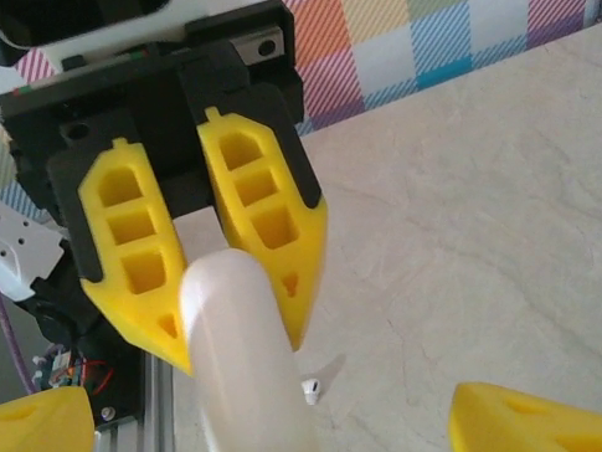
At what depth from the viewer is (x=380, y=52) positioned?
72.7cm

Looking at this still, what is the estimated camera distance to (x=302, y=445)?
93mm

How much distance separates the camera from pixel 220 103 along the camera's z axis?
0.135 meters

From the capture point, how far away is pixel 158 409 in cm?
47.7

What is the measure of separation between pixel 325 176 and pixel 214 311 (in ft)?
1.819

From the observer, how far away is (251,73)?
0.164 m

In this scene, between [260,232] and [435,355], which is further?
[435,355]

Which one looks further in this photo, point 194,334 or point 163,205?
point 163,205

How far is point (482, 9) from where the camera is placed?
0.721 metres

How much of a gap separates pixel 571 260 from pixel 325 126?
42.9 cm

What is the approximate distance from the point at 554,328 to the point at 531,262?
0.234ft

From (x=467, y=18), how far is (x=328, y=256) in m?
0.431

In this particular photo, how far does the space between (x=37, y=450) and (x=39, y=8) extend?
9.1cm

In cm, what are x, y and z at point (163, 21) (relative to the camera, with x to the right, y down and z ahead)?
(-4.2, -6.2, 14.4)

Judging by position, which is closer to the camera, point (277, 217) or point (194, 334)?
point (194, 334)

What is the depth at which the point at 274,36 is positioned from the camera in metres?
0.158

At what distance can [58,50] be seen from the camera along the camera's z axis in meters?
0.138

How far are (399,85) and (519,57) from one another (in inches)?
6.60

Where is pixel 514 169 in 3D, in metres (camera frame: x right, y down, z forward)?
(0.238, -0.063, 0.565)

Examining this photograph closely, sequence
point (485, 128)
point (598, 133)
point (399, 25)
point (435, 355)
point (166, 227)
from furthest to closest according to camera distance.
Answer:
point (399, 25) > point (485, 128) > point (598, 133) > point (435, 355) > point (166, 227)

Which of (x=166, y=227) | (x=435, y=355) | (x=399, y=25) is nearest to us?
(x=166, y=227)

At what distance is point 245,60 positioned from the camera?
0.524 feet

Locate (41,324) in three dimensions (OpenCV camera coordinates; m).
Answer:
(-0.265, 0.101, 0.476)
